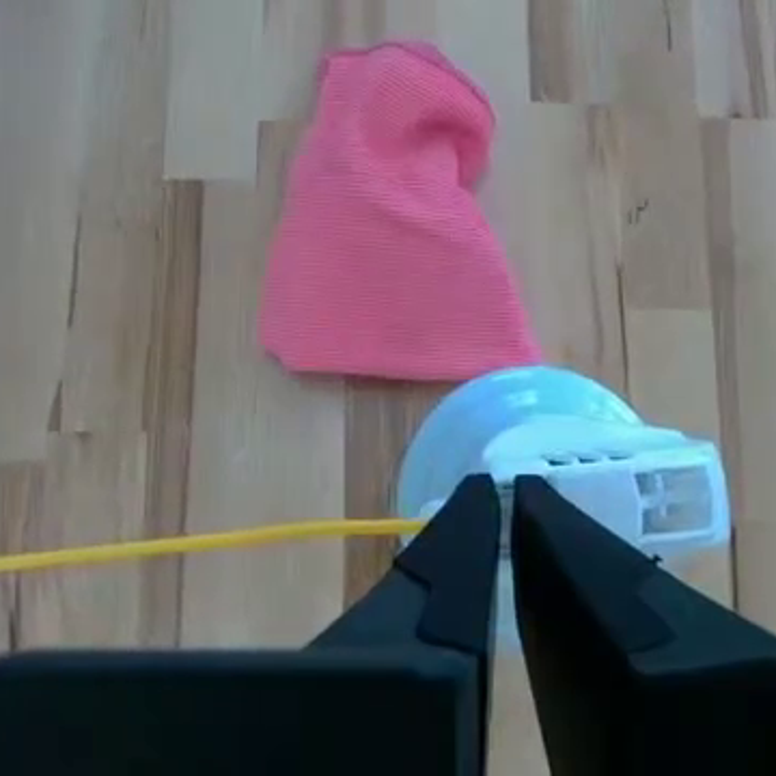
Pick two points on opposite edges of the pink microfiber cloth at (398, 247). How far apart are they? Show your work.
Actual size ≈ 14.3 cm
Opposite edges: (398, 44), (398, 378)
Size in the image = 378 - 44 = 334 px
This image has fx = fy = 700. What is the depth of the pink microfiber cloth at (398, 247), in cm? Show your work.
Depth = focal length * actual size / size in the image = 700 * 14.3 / 334 = 30.0 cm
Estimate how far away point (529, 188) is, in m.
0.336
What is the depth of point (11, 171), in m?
0.320
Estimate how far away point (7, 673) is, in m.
0.034
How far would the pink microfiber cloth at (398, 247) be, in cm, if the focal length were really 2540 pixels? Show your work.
Depth = focal length * actual size / size in the image = 2540 * 14.3 / 334 = 108.7 cm
